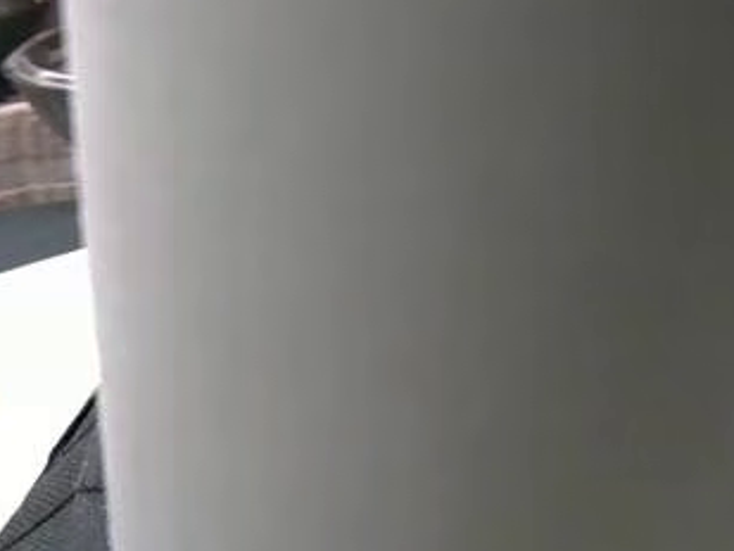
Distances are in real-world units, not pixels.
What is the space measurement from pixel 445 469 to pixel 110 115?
0.02 meters

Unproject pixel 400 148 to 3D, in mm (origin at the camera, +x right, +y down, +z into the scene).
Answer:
(1, -5, 41)

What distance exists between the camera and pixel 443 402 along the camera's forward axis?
4.5cm

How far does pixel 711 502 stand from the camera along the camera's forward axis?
0.05 meters

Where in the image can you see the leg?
(471, 281)

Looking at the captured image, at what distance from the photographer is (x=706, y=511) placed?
0.05 metres

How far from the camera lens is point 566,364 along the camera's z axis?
4.4cm

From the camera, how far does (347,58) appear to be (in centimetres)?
4.0

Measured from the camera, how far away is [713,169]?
41 millimetres

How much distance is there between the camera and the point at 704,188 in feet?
0.13

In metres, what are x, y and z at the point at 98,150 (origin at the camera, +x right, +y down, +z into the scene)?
(-0.014, -0.006, 0.048)

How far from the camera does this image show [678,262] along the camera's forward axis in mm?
42
